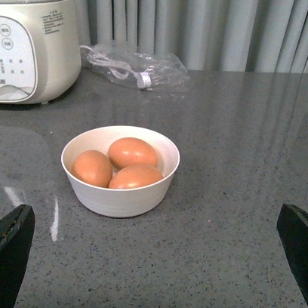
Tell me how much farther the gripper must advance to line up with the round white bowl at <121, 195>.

Roughly 12.8 cm.

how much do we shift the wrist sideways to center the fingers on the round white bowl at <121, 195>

1.2 cm left to line up with the round white bowl at <121, 195>.

